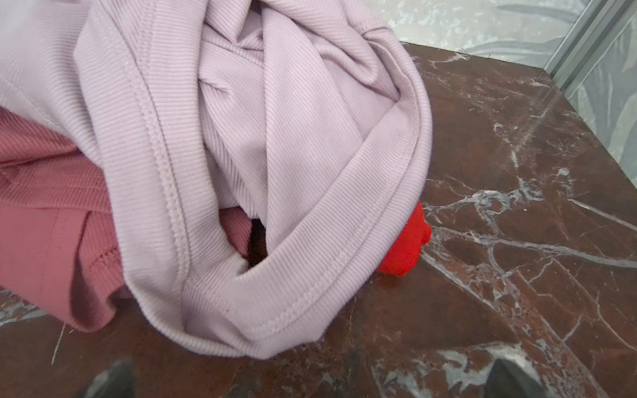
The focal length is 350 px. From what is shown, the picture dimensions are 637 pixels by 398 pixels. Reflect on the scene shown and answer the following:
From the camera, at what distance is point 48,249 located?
14.4cm

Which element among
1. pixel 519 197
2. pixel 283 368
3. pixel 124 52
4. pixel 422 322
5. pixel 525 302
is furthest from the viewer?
pixel 519 197

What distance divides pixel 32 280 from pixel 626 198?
1.336 ft

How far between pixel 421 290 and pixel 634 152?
337 mm

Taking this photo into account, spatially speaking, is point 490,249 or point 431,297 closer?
point 431,297

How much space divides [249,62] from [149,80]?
3.8cm

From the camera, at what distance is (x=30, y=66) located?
12.7cm

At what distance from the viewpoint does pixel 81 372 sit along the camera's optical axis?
149 mm

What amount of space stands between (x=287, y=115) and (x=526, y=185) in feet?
0.768

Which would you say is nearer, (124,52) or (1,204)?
(124,52)

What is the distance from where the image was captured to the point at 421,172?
0.481 ft

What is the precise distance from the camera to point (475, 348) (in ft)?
0.636

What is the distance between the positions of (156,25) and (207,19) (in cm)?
2.1

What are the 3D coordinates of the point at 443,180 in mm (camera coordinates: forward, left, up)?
(271, -95, 13)

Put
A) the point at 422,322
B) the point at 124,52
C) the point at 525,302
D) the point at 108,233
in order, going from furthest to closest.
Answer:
1. the point at 525,302
2. the point at 422,322
3. the point at 108,233
4. the point at 124,52

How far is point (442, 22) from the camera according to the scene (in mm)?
427

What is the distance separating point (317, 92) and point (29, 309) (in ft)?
0.516

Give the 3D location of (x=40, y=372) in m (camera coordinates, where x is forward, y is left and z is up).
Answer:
(0.146, 0.114, -0.066)

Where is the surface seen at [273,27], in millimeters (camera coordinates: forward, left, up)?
(141, 19, 66)

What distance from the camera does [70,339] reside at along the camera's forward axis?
0.155 metres

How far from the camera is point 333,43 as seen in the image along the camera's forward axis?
15.3 cm

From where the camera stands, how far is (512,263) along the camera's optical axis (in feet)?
0.770
